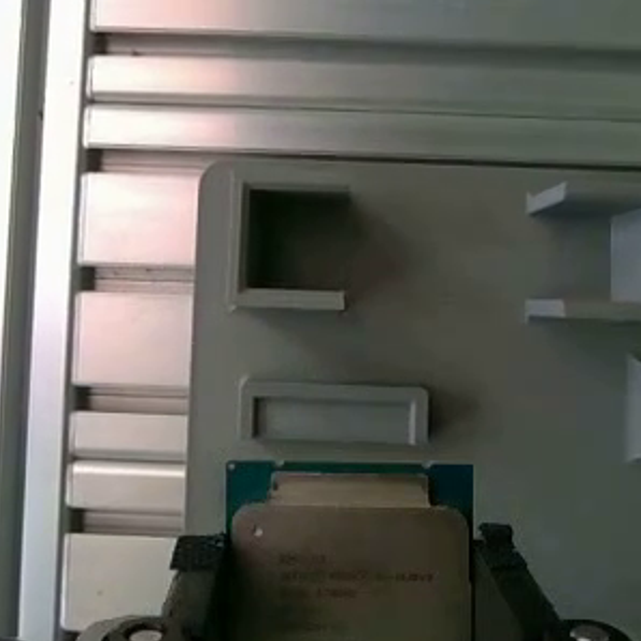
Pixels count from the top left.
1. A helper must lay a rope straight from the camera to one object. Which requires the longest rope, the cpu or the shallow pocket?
the shallow pocket
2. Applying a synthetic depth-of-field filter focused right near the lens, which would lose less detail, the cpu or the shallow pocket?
the cpu
